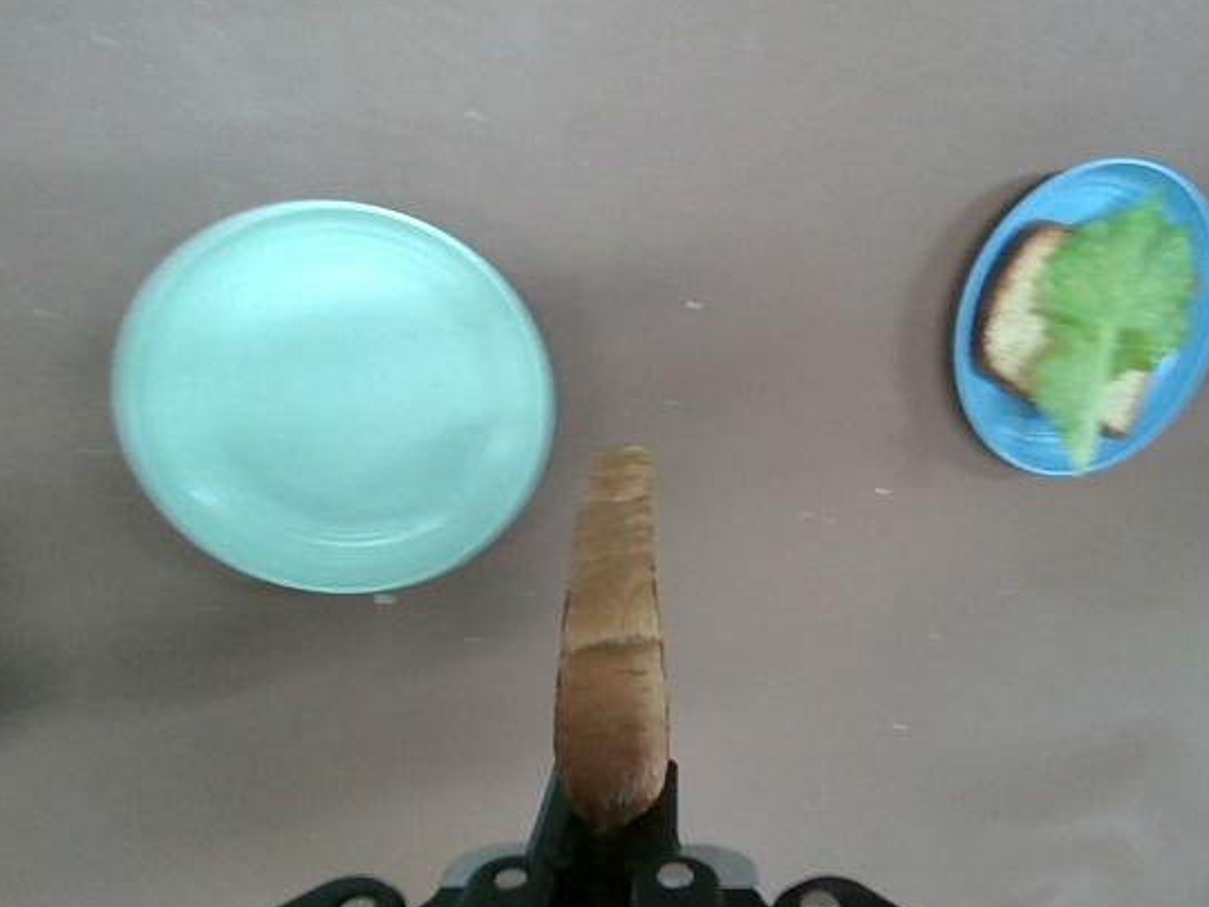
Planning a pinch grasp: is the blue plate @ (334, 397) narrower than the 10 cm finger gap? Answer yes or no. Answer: No
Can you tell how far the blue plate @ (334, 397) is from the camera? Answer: The depth of the blue plate @ (334, 397) is 44.0 cm.
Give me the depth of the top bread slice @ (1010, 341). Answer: The photo places the top bread slice @ (1010, 341) at a depth of 52.7 cm.
